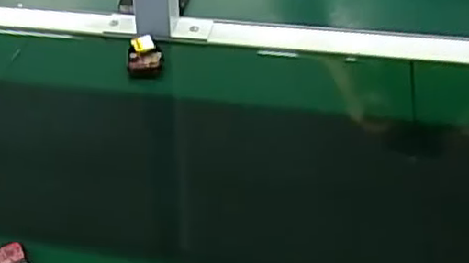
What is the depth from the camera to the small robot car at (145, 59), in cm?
64.2
